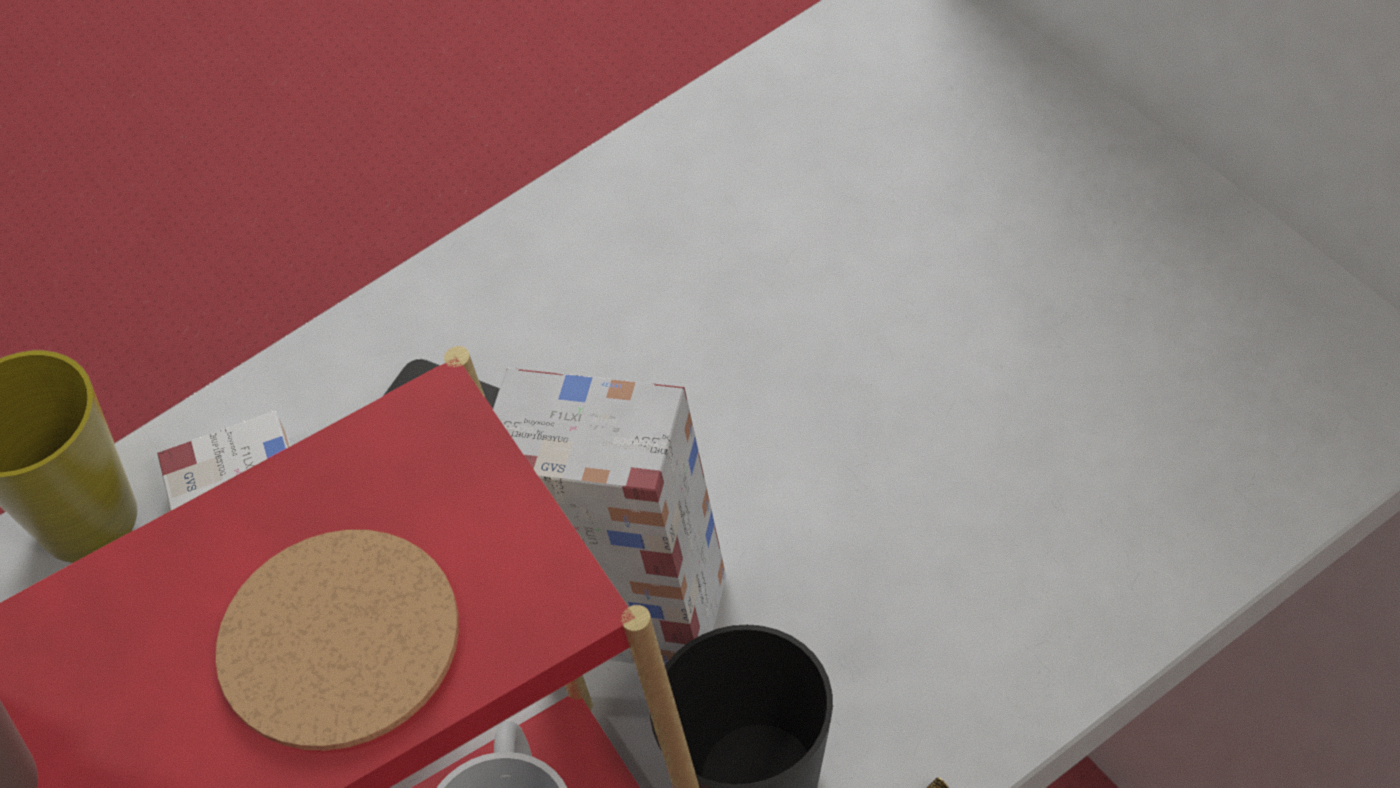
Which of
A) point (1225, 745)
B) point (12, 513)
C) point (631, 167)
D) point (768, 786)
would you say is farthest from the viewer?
point (1225, 745)

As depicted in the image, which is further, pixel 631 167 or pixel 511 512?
pixel 631 167

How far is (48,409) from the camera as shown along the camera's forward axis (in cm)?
123.8

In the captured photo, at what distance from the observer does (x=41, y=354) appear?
3.950 feet

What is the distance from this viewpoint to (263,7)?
2931 mm

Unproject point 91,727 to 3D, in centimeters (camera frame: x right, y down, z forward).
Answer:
(-23.4, 12.8, 81.5)

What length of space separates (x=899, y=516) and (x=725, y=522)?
9.9 cm

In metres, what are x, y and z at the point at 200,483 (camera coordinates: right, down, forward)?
(-0.292, 0.052, 1.239)

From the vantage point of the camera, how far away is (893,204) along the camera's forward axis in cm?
133.7

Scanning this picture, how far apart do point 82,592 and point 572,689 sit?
0.339 meters

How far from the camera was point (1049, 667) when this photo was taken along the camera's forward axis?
113.4 centimetres

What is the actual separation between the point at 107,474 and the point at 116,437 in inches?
53.35

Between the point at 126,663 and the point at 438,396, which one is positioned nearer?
the point at 126,663

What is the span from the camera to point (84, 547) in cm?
123.8

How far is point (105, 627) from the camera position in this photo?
33.13 inches

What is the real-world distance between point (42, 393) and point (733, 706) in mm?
445

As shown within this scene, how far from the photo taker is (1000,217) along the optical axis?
1.320 m
